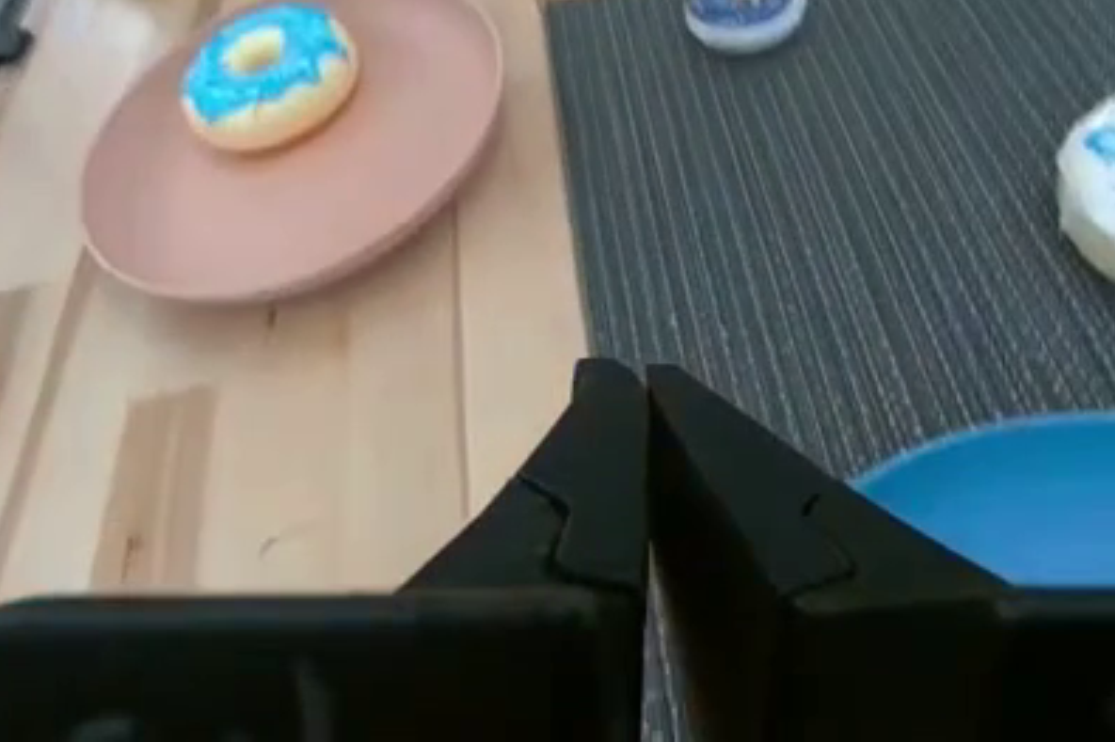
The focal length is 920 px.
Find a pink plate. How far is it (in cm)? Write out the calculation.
Position in the image: (215, 224)
Opposite edges: (87, 244), (496, 39)
Size in pixels = √((496 - 87)² + (244 - 39)²) = 457 px
True size ≈ 19.0 cm
Depth = focal length × true size / size in pixels = 920 × 19.0 / 457 = 38.2 cm
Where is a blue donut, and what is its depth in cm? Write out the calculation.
Position in the image: (221, 91)
Opposite edges: (185, 90), (335, 25)
Size in pixels = √((335 - 185)² + (90 - 25)²) = 163 px
True size ≈ 7.3 cm
Depth = focal length × true size / size in pixels = 920 × 7.3 / 163 = 41.2 cm
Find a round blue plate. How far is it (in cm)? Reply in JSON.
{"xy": [1079, 500], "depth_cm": 22.6}
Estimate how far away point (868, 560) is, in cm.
6.2
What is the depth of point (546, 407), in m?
0.30
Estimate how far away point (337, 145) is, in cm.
40.3
